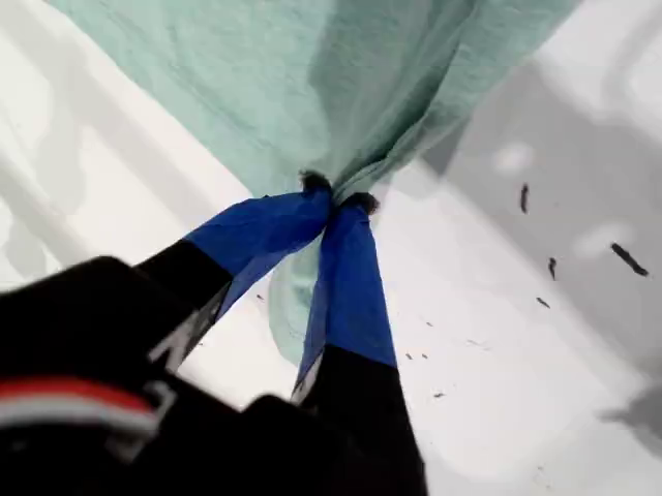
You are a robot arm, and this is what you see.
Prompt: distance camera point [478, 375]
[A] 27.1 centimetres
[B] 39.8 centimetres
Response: A

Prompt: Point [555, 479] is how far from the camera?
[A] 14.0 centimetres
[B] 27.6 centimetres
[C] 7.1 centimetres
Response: B

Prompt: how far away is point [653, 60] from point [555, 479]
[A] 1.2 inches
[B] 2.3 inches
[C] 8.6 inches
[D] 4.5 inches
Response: C

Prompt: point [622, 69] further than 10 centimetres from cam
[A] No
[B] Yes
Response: B

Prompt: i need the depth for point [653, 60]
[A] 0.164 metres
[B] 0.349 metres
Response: A

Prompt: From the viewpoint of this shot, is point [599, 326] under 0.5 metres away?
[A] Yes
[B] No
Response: A

